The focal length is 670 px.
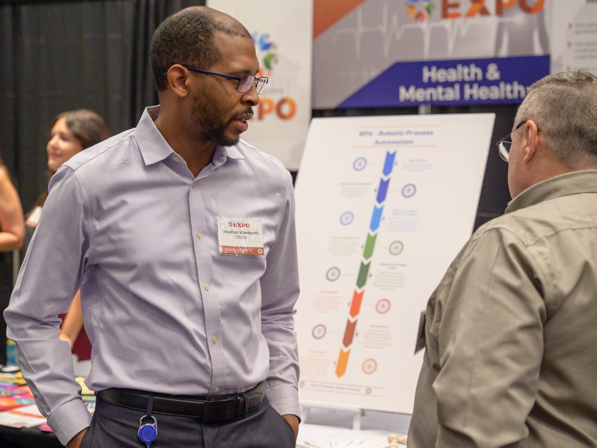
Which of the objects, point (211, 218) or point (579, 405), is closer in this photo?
point (579, 405)

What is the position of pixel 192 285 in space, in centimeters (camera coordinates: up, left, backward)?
(-14, 23, -147)

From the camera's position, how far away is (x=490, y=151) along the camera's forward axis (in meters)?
3.86

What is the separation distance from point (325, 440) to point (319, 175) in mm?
1192

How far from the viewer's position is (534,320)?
3.60ft

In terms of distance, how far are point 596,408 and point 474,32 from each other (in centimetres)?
302

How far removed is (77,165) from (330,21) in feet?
9.74

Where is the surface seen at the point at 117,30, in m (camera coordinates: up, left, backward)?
(1.39, 1.30, -4.83)

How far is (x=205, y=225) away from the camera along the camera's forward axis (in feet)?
4.95

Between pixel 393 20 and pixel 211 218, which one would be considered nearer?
pixel 211 218

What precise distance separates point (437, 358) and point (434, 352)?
1 centimetres

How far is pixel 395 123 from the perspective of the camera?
3086 mm

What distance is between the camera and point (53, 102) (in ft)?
16.5

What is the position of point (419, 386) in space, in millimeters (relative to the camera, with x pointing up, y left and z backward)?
(-313, -234, -1298)

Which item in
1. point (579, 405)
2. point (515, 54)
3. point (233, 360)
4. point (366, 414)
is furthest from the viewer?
point (515, 54)

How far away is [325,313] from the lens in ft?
9.39

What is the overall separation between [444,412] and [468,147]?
1951 millimetres

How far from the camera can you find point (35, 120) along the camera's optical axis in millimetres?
5099

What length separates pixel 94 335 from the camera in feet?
4.89

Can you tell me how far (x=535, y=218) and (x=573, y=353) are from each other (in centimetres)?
24

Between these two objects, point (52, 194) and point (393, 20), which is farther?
point (393, 20)

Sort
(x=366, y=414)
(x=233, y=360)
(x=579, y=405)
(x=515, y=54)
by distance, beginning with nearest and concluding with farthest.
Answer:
1. (x=579, y=405)
2. (x=233, y=360)
3. (x=366, y=414)
4. (x=515, y=54)

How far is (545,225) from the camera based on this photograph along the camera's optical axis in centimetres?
116
